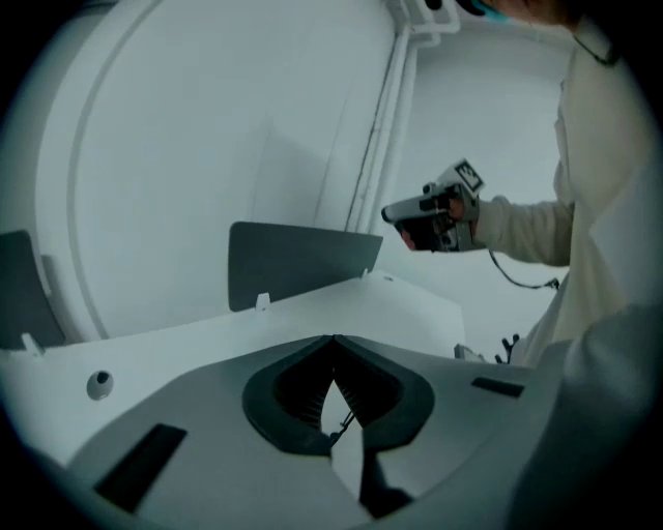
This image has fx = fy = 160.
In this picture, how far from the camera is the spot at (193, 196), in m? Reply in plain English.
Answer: From the lens, the spot at (193, 196) is about 0.282 meters away.
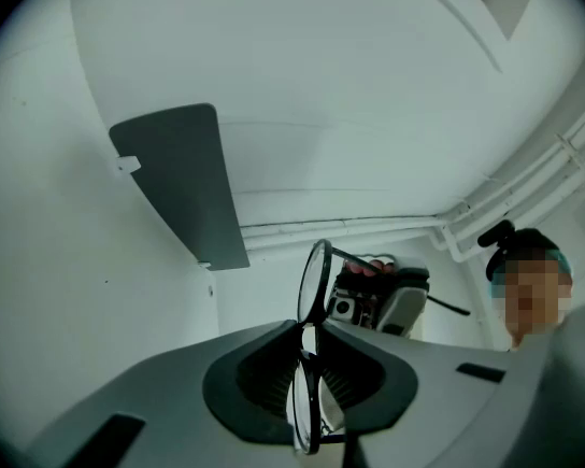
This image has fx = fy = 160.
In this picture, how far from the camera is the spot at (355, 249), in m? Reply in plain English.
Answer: From the lens, the spot at (355, 249) is about 1.198 meters away.
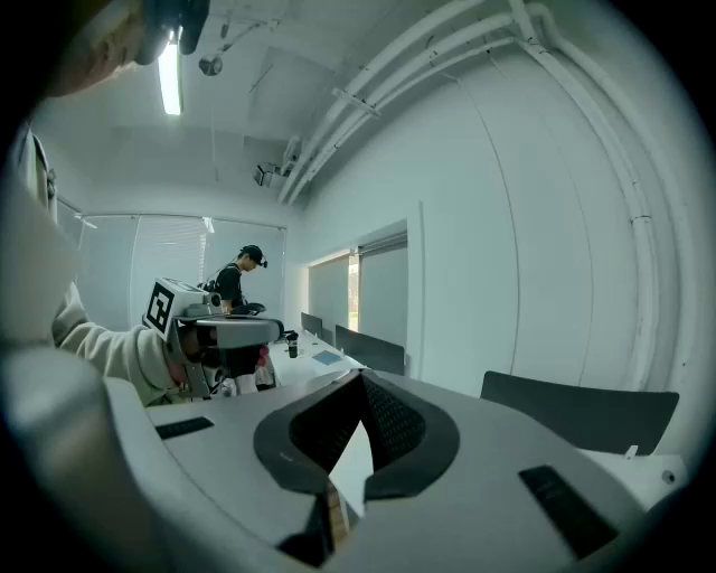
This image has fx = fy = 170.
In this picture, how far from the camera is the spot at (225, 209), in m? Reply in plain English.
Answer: From the lens, the spot at (225, 209) is about 1.958 meters away.
